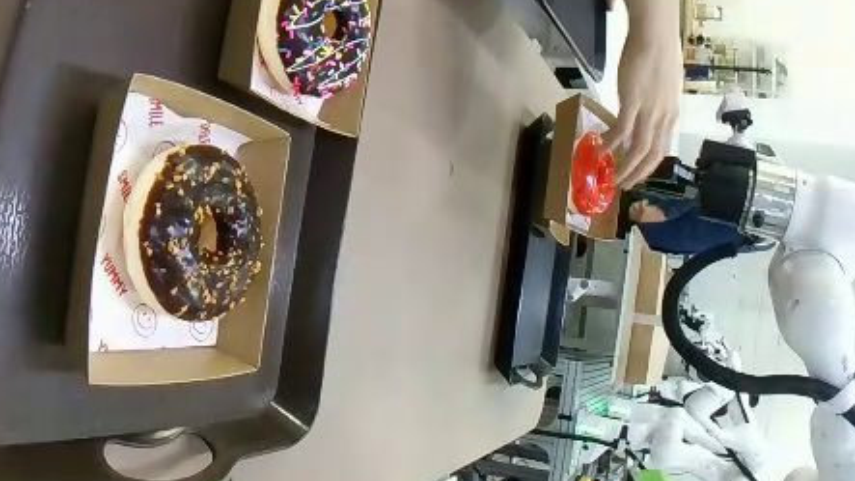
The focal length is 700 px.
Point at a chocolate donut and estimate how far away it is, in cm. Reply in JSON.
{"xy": [190, 213], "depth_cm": 33.0}
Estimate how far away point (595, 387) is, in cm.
298.9
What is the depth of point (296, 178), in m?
0.482
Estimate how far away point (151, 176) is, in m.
0.325
